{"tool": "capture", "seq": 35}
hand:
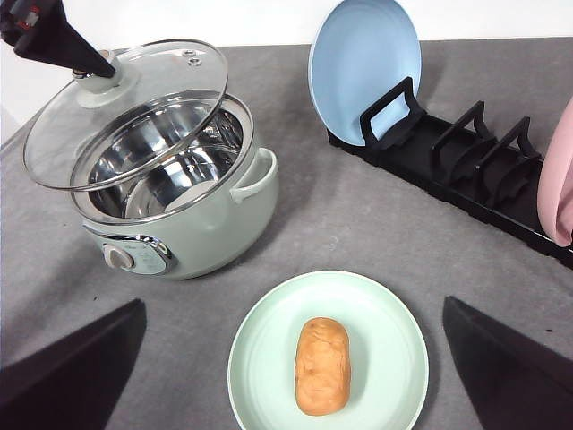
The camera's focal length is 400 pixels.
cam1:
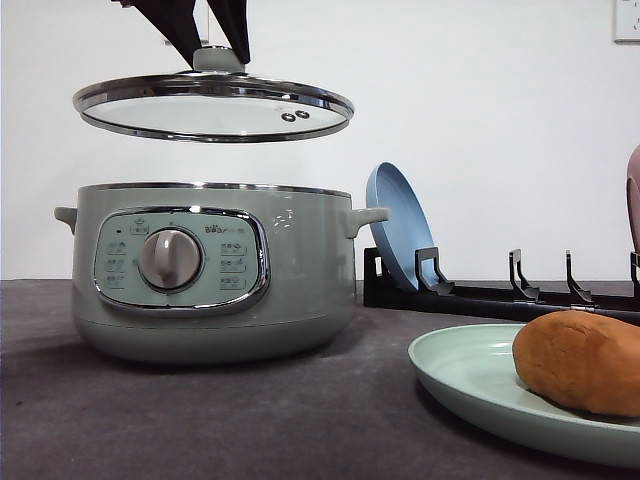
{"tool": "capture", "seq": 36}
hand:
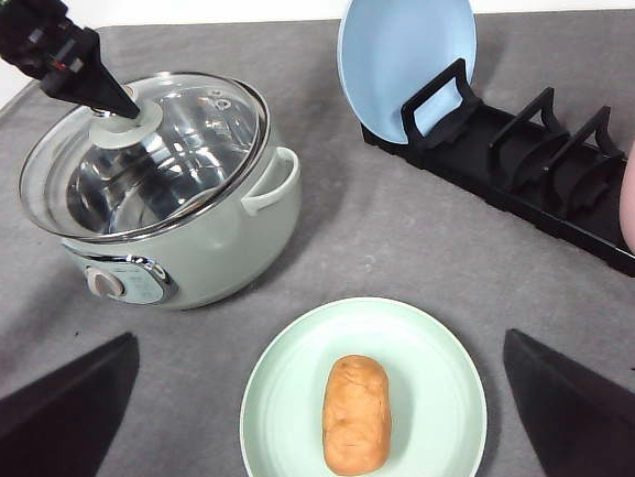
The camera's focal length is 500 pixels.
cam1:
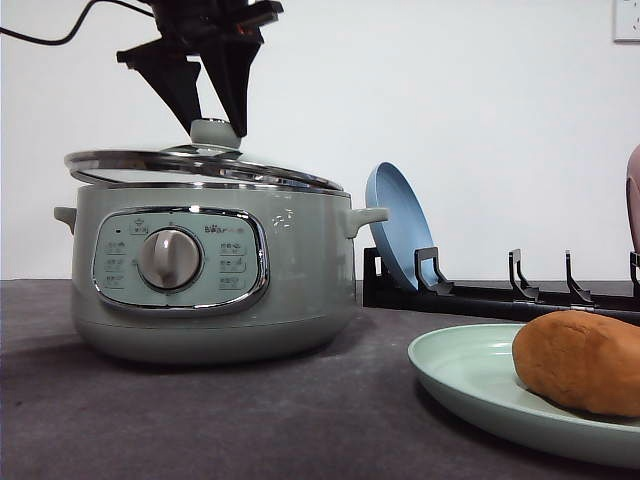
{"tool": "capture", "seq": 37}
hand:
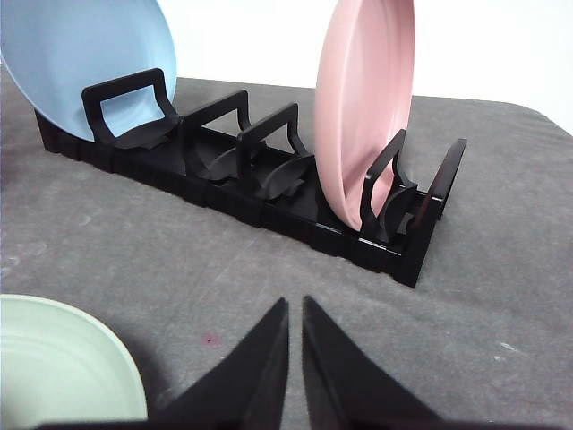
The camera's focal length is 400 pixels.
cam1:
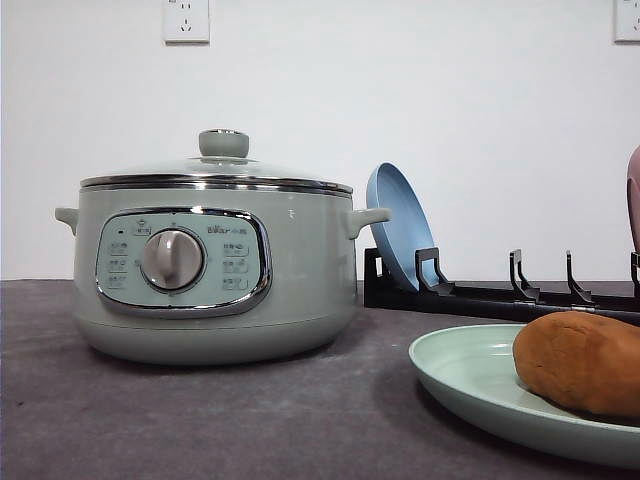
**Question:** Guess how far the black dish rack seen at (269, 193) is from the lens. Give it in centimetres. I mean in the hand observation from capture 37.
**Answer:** 35.7 centimeters

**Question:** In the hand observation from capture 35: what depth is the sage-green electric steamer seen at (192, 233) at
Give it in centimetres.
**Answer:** 45.3 centimeters

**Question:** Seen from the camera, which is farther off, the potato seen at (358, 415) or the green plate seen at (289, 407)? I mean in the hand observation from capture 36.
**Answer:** the green plate

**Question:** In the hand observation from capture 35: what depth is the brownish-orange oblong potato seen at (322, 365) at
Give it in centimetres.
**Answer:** 37.2 centimeters

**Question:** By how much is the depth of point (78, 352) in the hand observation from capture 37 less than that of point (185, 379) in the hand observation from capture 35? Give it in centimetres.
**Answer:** 23.1 centimeters

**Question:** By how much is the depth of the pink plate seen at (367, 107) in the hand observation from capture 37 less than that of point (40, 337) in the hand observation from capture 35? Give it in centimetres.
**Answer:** 16.1 centimeters

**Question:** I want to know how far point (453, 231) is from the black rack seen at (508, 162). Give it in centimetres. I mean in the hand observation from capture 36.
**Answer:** 10.1 centimeters

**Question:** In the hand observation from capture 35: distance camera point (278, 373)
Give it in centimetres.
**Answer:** 42.4 centimeters

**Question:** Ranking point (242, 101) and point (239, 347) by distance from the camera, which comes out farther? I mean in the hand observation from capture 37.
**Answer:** point (242, 101)

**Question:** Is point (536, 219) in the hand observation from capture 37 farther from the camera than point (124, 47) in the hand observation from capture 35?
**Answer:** no

